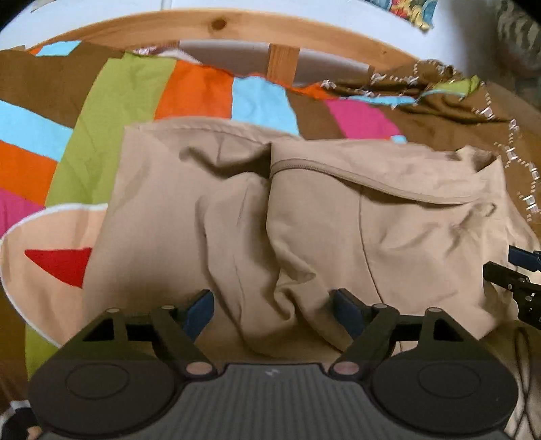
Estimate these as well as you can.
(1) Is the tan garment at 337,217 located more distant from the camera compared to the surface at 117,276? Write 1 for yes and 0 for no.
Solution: 1
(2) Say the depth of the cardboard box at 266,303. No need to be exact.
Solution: I can't tell, because I don't see any cardboard box.
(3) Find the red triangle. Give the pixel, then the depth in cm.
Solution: 61,264, 13 cm
